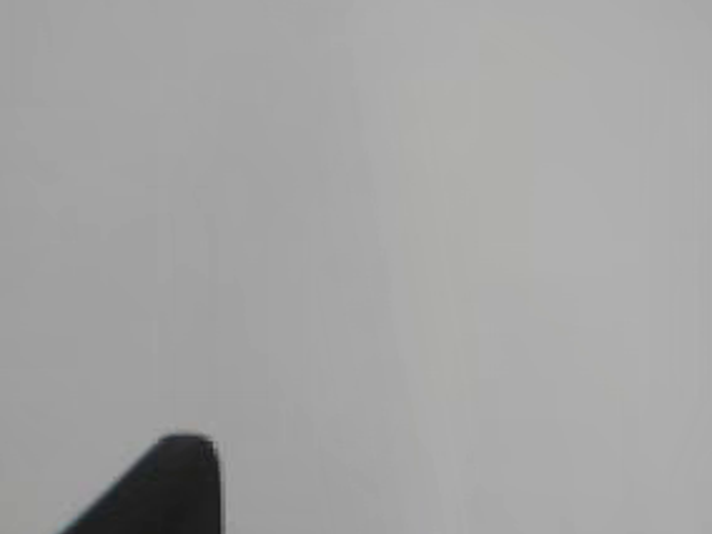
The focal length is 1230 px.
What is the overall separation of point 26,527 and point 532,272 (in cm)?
18.8

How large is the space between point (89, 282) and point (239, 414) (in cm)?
8.4

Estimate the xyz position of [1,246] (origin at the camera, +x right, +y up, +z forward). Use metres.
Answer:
(-0.133, 0.008, 0.484)

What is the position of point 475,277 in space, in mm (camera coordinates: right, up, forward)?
(43, -4, 450)

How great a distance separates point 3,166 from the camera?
1.668 ft

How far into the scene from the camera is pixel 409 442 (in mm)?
414

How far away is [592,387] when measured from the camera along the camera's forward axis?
1.368 ft

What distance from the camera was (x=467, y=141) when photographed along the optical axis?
49.0 cm

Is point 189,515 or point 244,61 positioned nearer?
point 189,515

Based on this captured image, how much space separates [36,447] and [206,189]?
117 mm

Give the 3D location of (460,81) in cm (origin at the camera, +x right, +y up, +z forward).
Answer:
(4.3, 7.7, 51.0)

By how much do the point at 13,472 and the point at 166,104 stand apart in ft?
0.548

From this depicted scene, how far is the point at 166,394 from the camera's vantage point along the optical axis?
0.436m

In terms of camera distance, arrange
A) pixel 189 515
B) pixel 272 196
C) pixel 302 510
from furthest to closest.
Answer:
pixel 272 196 → pixel 302 510 → pixel 189 515

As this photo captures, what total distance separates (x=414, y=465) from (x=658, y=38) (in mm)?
220

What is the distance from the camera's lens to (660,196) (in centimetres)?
46.1

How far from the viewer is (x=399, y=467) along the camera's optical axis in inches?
16.09

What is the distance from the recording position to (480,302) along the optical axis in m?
0.443

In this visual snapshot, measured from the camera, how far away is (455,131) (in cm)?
49.3

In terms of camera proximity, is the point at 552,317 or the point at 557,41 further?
the point at 557,41

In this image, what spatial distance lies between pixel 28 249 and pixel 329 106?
129 mm

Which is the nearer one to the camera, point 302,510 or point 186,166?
point 302,510

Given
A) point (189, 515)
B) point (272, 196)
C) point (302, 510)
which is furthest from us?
point (272, 196)
